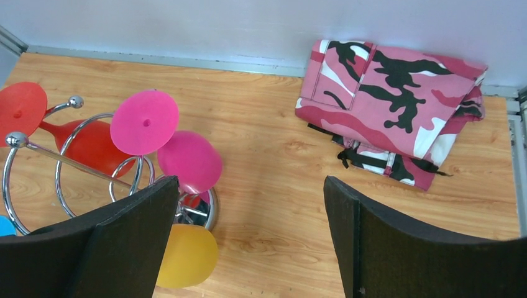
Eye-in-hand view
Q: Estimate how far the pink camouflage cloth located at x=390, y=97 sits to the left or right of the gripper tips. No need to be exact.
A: 21 cm to the right.
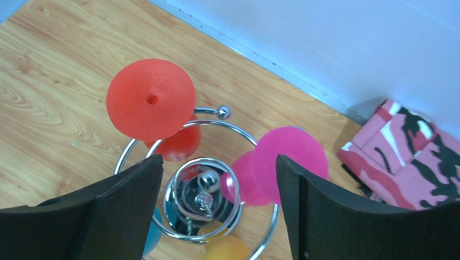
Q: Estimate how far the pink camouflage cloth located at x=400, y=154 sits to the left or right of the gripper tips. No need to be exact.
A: 32 cm to the right.
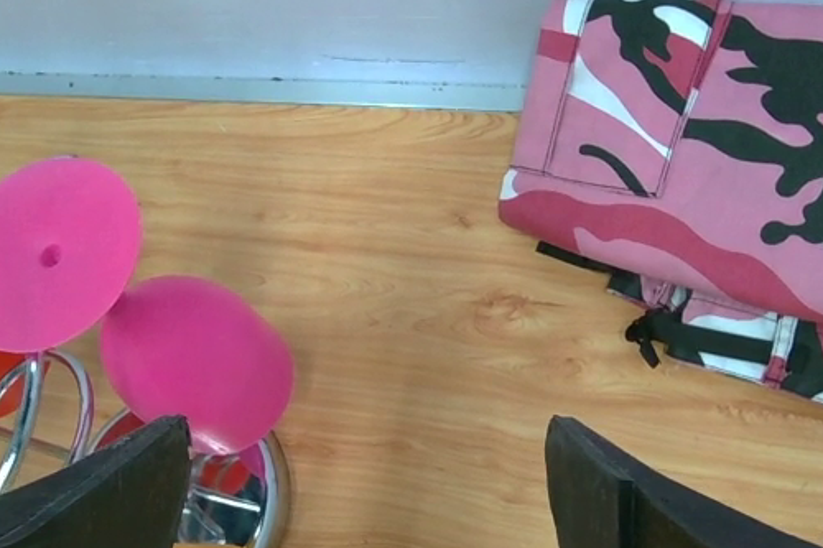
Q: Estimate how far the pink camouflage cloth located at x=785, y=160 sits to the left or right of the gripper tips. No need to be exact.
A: 22 cm to the right.
